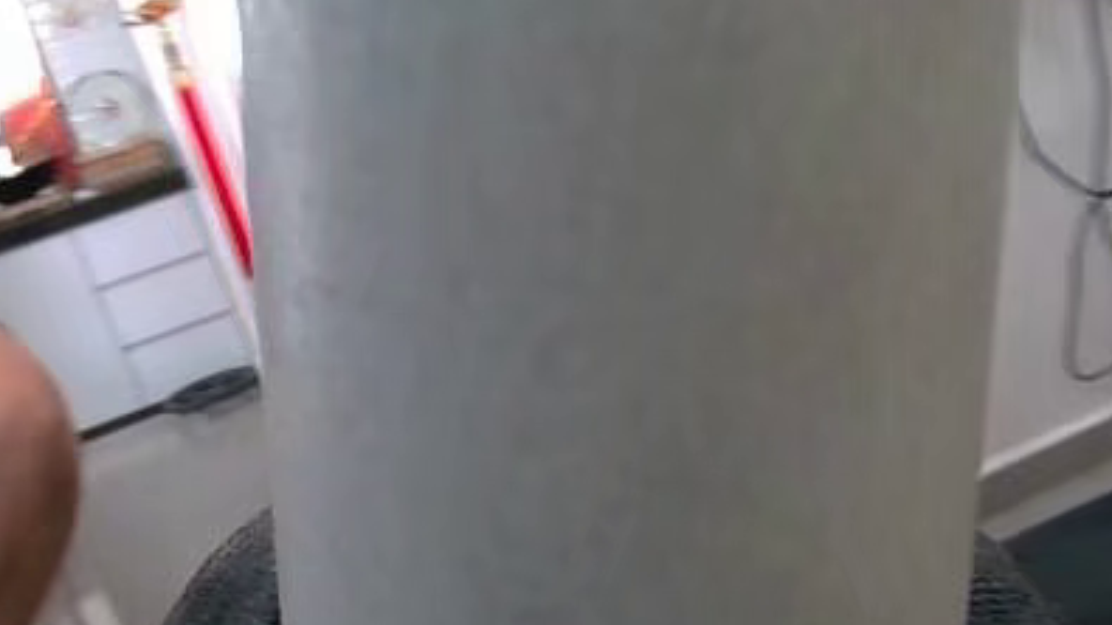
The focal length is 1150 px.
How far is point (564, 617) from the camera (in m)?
0.053
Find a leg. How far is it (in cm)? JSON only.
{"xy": [623, 364], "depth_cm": 5.2}
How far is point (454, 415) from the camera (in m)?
0.053
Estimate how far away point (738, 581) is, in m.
0.053
